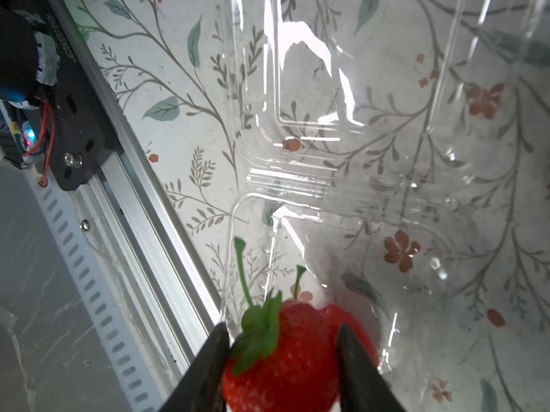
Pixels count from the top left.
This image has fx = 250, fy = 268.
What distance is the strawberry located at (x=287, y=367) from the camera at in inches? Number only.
3.0
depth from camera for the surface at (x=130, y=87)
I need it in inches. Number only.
7.2
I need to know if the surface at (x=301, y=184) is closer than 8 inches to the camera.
yes
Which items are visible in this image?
Strawberries, clear container, gripper fingers, floral surface, metal rail, wires
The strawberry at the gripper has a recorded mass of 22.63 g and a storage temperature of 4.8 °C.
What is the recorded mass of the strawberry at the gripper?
22.63 g
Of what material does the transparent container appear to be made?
Clear plastic
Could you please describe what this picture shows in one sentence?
A dark two-fingered gripper is at a ripe red strawberry over a clear plastic container, which rests on a surface with a floral pattern beside a metal rail.
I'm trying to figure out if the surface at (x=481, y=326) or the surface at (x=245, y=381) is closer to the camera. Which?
surface at (x=245, y=381)
